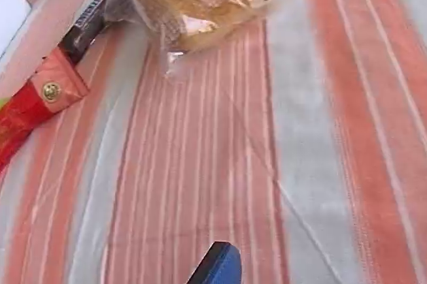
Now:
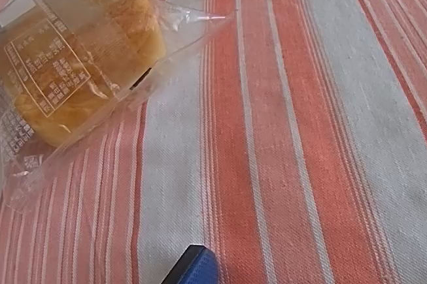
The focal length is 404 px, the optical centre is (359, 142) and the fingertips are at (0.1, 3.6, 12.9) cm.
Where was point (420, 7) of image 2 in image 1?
out of view
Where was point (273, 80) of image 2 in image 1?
[362, 3]
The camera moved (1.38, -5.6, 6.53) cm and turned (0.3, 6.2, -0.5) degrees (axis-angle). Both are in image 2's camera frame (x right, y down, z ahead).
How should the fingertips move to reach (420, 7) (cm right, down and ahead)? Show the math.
Match in image 1: out of view, so can't triangulate
Depth ≈ 19.8 cm
Right of the camera ≈ 3.1 cm
Down from the camera ≈ -7.0 cm
Offset = (right, down, depth) - fingertips = (3.1, -7.0, 19.8) - (0.1, 3.6, 12.9) = (3.0, -10.6, 6.9) cm
Between the fingers? no
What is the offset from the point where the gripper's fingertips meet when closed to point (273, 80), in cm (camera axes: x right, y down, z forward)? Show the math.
Match in image 1: (362, 3)
Lens distortion: too large to triangulate
Depth ≈ 16.8 cm
Right of the camera = (x - centre x) · depth / focal length = (273 - 359) · 16.8 / 404 = -3.6 cm
Down from the camera = (y - centre y) · depth / focal length = (80 - 142) · 16.8 / 404 = -2.6 cm
Offset = (right, down, depth) - fingertips = (-3.6, -2.6, 16.8) - (0.1, 3.6, 12.9) = (-3.7, -6.2, 3.9) cm
Between the fingers? no
